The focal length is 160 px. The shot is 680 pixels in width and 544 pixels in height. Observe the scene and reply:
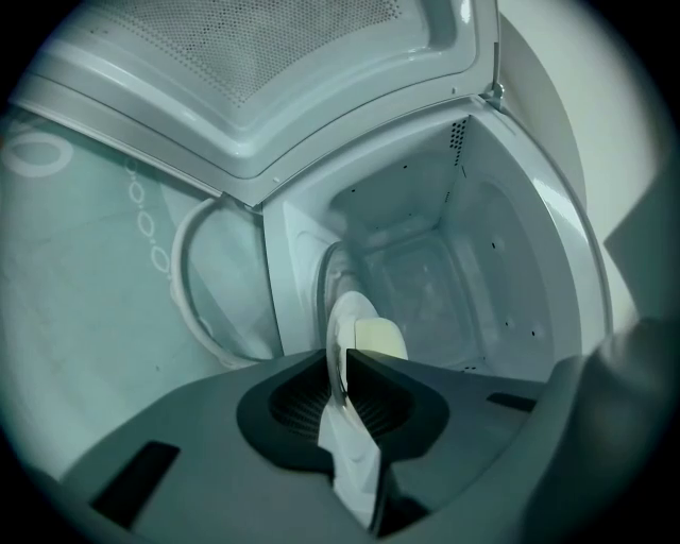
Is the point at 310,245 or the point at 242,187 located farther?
the point at 310,245

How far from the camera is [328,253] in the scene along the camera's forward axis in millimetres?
174

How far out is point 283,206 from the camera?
138 mm

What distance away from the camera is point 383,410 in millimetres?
66

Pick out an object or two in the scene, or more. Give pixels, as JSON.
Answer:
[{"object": "pale round dish", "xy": [339, 322]}]

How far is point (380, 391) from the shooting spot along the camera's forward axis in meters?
0.069

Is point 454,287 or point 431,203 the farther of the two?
point 454,287

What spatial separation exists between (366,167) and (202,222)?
14.2 cm

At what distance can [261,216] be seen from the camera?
16.1cm

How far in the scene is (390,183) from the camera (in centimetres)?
15.6

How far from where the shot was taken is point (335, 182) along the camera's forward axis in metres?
0.132

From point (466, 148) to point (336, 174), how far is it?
12.1 centimetres

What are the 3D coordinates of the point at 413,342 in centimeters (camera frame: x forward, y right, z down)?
(29.0, 14.7, 14.2)

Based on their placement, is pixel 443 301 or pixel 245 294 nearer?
pixel 245 294

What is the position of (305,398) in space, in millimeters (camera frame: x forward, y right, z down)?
(75, -20, 72)

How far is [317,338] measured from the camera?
0.119 metres

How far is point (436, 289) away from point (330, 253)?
0.235 m

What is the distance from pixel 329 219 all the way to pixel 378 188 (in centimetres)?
6.7
